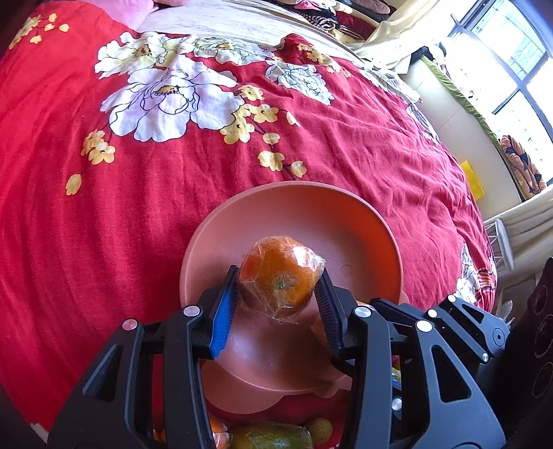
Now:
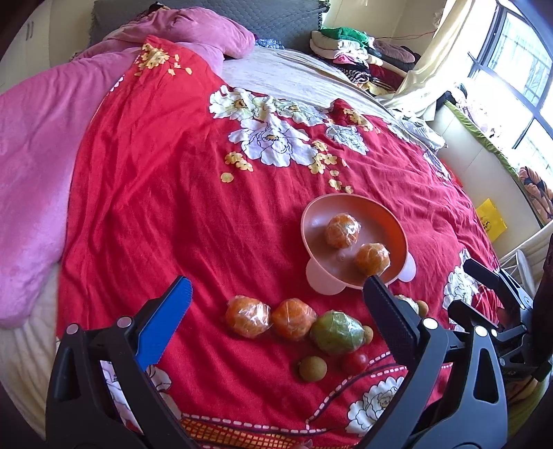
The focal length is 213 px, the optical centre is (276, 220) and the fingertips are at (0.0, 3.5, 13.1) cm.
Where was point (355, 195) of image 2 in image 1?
[309, 182]
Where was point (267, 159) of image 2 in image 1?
[144, 131]
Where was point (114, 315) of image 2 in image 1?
out of view
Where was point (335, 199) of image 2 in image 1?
[270, 197]
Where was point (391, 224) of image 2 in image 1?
[376, 235]
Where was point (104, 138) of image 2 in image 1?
out of view
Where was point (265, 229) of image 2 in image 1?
[120, 291]
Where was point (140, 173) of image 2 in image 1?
out of view
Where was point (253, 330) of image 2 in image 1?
out of view
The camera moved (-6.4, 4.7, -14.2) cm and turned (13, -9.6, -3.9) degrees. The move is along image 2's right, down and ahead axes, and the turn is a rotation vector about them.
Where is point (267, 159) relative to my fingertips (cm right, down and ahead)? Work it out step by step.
Same point in image 1: (144, 131)
Lens distortion: too large to triangulate
Depth ≈ 31.1 cm
Right of the camera ≈ -1.3 cm
Down from the camera ≈ -9.2 cm
From the fingertips = (right, down, depth) - fingertips = (-1.3, -9.2, 31.1) - (0.0, 3.5, 13.1) = (-1.3, -12.7, 18.0) cm
Is that point where the fingertips would close? no
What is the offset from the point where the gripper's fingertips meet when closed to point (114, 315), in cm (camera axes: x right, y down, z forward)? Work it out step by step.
Same point in image 1: out of view, so can't triangulate
Depth ≈ 14.8 cm
Right of the camera ≈ -15.8 cm
Down from the camera ≈ 9.3 cm
From the fingertips = (right, down, depth) - fingertips = (-15.8, 9.3, 14.8) - (0.0, 3.5, 13.1) = (-15.8, 5.8, 1.7) cm
Is that point where the fingertips would close? no
